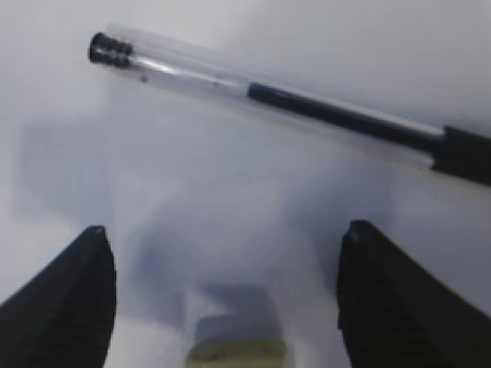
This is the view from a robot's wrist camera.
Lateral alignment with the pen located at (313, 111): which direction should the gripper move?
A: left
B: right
B

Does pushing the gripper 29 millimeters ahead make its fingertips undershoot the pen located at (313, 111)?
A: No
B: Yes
A

